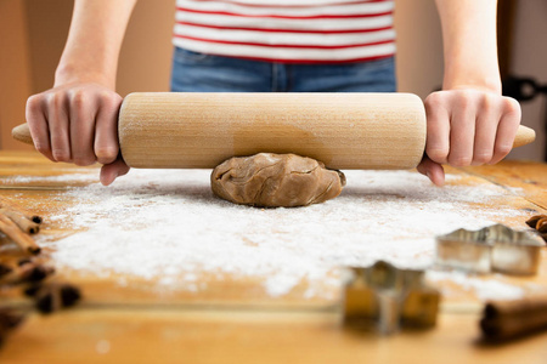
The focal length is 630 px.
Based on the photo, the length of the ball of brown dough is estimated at 117 millimeters.
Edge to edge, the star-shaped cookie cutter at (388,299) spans 53 millimeters.
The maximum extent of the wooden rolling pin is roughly 468 millimeters.
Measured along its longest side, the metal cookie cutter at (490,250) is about 66 millimeters.
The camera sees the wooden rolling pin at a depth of 566 millimeters.
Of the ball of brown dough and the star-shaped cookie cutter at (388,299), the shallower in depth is the star-shaped cookie cutter.
